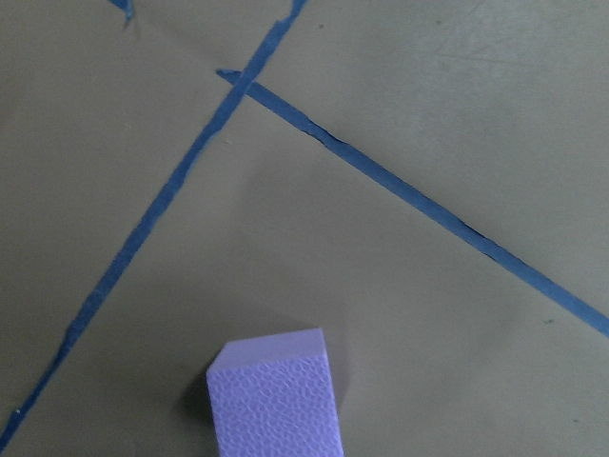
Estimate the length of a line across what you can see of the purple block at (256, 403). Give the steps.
Actual size ≈ 6.1 cm
Opposite edges: (213, 410), (332, 391)
Size in pixels = √((332 − 213)² + (410 − 391)²) = 121 px
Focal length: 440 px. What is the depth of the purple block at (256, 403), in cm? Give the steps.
Depth = focal length × actual size / size in pixels = 440 × 6.1 / 121 = 22.2 cm
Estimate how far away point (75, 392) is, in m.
0.28
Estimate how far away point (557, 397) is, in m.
0.28
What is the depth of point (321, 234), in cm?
27.8
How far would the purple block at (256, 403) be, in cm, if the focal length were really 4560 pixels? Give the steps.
Depth = focal length × actual size / size in pixels = 4560 × 6.1 / 121 = 229.9 cm
